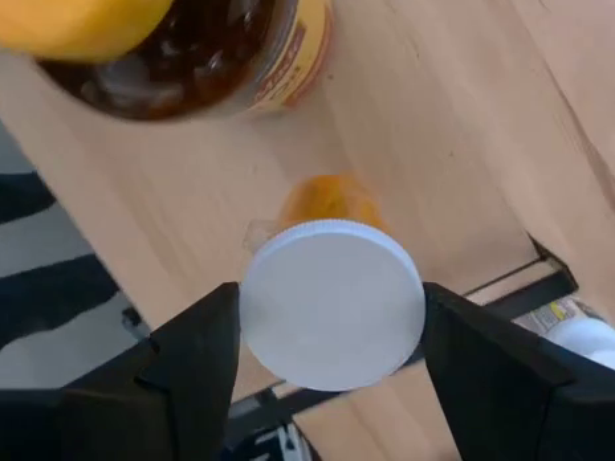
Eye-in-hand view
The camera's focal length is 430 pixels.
* **claw tip to the white cap distance (centimeters):** 1
